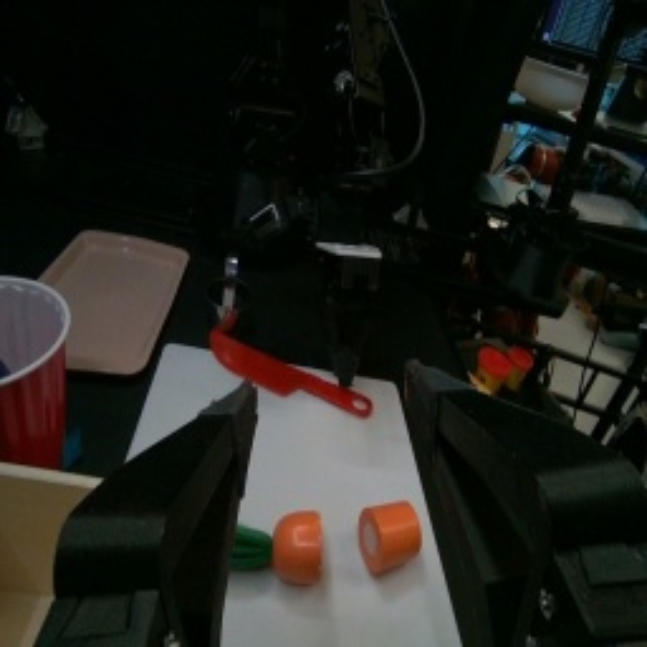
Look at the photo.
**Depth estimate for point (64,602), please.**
6.9 cm

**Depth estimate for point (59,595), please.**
6.9 cm

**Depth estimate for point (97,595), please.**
6.9 cm

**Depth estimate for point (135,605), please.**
6.8 cm

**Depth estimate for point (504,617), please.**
9.8 cm

